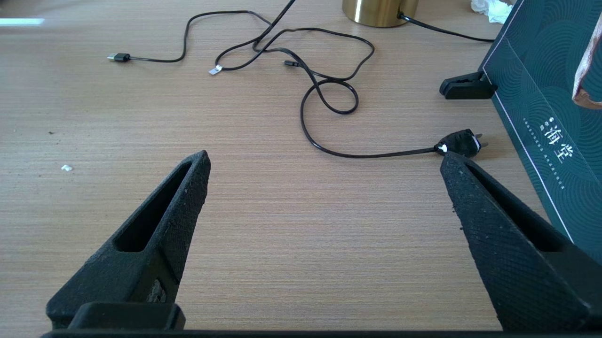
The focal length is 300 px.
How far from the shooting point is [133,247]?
0.078 m

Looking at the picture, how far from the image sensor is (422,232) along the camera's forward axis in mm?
297

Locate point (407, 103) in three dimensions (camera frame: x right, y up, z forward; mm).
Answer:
(133, 84, 388)

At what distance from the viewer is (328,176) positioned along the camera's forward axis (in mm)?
330

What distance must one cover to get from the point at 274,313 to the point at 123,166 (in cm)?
22.9

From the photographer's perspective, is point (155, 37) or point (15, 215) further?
point (155, 37)

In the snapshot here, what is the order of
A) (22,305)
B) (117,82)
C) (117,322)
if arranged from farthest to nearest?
(117,82)
(22,305)
(117,322)

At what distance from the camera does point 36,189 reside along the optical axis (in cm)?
31.8

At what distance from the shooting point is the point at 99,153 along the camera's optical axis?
0.345m

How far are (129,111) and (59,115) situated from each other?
86mm

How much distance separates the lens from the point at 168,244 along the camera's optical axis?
0.081 meters

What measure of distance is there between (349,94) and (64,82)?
38.7 centimetres

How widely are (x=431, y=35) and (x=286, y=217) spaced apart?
368 millimetres

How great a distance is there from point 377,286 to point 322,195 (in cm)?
10.2

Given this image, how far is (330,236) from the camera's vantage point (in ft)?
0.962

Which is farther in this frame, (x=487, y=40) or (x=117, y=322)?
(x=487, y=40)

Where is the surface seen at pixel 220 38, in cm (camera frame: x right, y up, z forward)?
(-12.5, 20.0, 46.2)

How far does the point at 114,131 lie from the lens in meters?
0.362

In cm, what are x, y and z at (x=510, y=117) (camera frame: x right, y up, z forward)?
(24.7, 6.2, 35.9)

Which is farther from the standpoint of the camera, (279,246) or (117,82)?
(117,82)

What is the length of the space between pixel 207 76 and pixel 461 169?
15.09 inches

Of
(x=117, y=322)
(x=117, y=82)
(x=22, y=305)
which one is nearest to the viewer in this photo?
(x=117, y=322)

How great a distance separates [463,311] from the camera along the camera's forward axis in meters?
0.258
